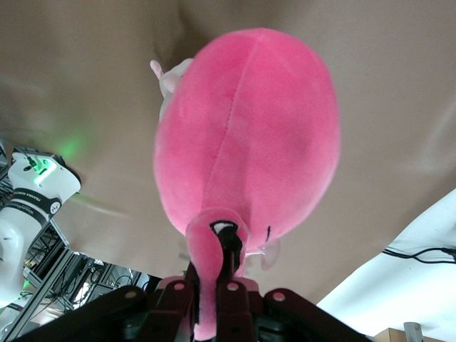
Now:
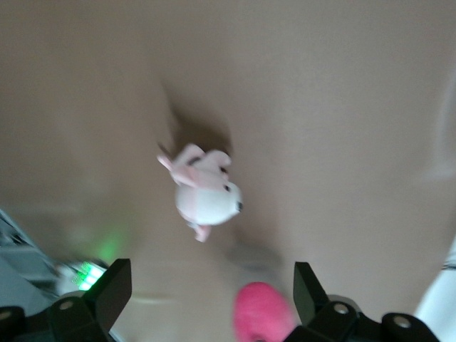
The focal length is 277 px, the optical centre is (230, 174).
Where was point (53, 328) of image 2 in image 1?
on the gripper
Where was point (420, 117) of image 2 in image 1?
[431, 105]
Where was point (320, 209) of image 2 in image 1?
hidden
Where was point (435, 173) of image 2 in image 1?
[416, 166]
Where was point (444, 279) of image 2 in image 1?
[377, 261]
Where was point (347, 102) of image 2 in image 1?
[369, 64]
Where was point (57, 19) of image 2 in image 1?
out of view
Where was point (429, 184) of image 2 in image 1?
[406, 174]
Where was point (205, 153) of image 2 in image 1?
hidden
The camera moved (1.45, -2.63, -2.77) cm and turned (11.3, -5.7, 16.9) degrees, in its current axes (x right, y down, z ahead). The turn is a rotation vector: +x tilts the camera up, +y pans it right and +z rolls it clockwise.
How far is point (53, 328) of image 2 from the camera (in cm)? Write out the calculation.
In image 1: it moves with the camera, so can't triangulate
Estimated depth ≈ 9.4 cm
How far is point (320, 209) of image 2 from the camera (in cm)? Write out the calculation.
In image 1: hidden, so can't triangulate
Estimated depth ≈ 62.7 cm
